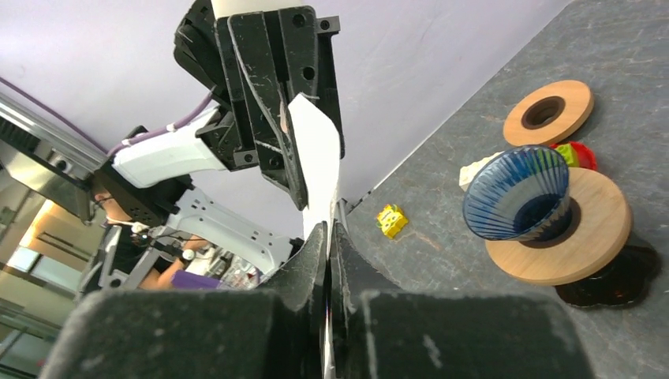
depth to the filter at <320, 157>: 0.15 m
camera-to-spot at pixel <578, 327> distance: 0.33 m
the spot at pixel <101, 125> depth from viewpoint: 0.74 m
